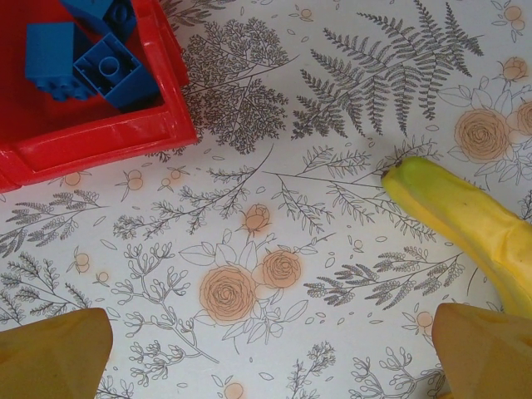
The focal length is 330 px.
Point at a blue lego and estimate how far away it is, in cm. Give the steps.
Location: (54, 45)
Opposite edges: (58, 23), (60, 100)
Apparent size = √((60 - 58)² + (100 - 23)²) = 77 px
True size ≈ 5.1 cm
Distance from the camera = focal length · true size / apparent size = 330 · 5.1 / 77 = 21.9 cm
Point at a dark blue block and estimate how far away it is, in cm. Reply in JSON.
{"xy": [102, 16], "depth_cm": 21.5}
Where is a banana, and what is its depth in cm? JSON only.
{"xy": [453, 207], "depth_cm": 17.4}
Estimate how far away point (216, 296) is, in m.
0.226
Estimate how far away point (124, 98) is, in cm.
21.1
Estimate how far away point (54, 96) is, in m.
0.231
